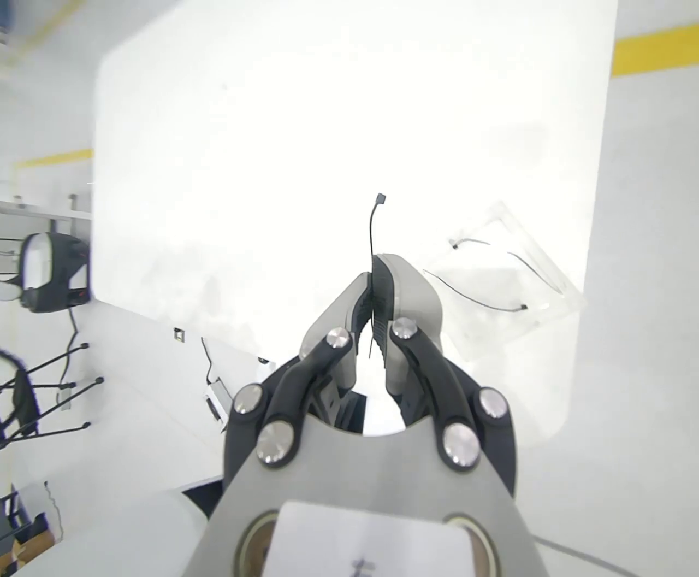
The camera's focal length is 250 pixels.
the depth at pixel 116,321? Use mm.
2062 mm.
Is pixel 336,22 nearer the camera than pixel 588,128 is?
No.
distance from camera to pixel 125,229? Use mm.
534 mm.
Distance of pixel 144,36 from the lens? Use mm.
497 mm.
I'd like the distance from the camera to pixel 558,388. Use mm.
200 mm.
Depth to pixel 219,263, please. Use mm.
398 mm.
